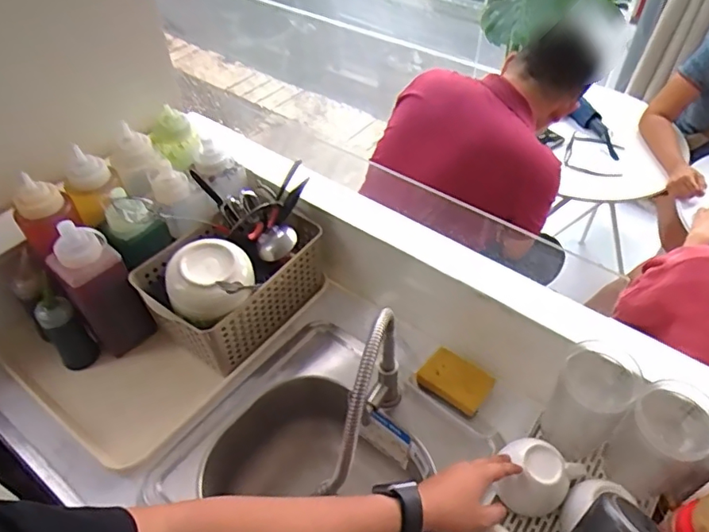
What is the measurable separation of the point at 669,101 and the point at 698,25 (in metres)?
0.469

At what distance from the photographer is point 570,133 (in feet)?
4.825

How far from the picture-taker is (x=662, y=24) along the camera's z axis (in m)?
1.760

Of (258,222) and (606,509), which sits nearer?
(606,509)

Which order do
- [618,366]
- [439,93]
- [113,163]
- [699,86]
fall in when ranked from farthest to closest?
[699,86] > [439,93] > [113,163] > [618,366]

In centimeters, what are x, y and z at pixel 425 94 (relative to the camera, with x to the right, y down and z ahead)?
(14.8, -35.6, 110.8)

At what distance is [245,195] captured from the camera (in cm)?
84.3

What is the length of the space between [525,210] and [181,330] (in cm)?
73.1

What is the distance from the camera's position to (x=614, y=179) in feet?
4.549

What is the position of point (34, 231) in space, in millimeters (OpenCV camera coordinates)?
(-431, -47, 737)

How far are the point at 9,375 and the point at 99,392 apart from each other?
138 millimetres

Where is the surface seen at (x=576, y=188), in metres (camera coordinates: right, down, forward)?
(0.576, -0.201, 1.376)

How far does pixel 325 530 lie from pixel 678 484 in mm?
435

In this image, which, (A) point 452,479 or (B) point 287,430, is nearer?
(A) point 452,479

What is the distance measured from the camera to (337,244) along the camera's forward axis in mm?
892

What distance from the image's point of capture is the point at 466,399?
762mm

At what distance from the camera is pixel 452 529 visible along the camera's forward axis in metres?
0.549

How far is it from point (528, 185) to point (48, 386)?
3.030ft

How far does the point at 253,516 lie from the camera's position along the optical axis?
45.3 cm

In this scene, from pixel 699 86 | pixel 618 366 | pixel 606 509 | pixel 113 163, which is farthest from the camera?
pixel 699 86

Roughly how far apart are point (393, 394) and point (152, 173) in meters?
0.490

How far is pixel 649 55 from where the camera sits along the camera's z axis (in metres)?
1.820

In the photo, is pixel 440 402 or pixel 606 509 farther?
pixel 440 402
